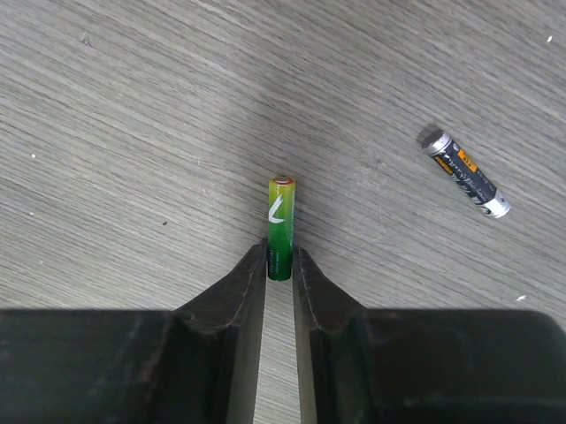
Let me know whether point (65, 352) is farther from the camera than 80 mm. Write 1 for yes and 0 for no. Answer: 0
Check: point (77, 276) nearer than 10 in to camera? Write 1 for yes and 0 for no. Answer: 1
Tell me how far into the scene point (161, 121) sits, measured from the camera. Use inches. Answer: 5.2
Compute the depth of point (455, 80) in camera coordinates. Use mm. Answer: 125
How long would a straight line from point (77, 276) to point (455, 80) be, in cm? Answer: 17.8
